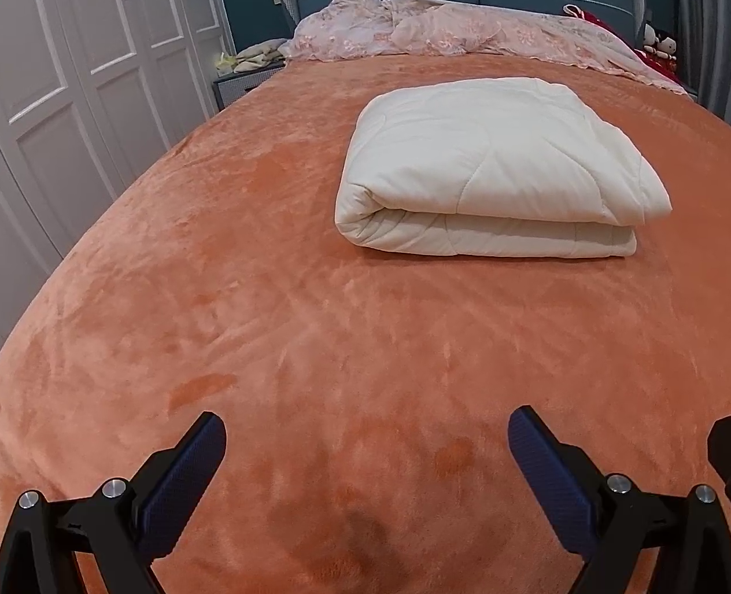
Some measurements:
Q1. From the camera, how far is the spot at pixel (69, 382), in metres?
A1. 0.229m.

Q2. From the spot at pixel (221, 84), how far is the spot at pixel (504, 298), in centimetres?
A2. ~195.8cm

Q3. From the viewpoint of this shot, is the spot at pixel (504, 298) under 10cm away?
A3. nope

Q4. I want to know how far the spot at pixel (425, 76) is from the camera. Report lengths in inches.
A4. The spot at pixel (425, 76) sits about 31.3in away.

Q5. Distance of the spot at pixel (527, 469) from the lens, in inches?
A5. 3.6in from the camera.

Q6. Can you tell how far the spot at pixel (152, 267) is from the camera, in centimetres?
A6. 32.4cm from the camera.

